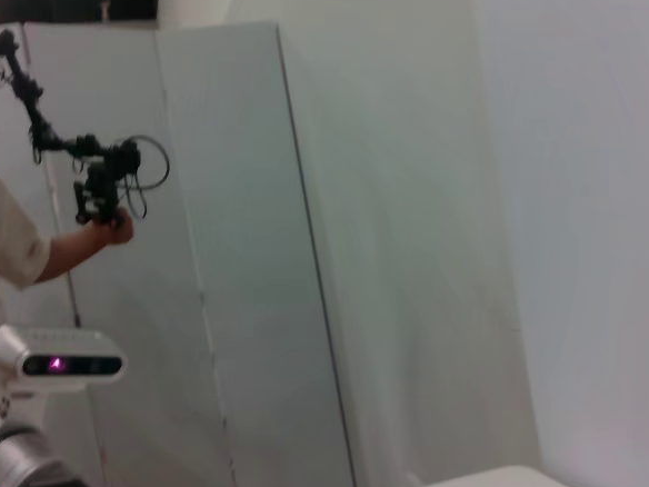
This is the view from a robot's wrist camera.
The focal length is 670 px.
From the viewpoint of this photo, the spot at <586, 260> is 70 centimeters away.
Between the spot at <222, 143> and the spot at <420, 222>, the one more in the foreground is the spot at <420, 222>.
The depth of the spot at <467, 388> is 116 centimeters.
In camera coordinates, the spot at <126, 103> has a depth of 170 centimeters.
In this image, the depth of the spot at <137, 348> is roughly 183 centimeters.
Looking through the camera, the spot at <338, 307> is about 180 centimeters away.
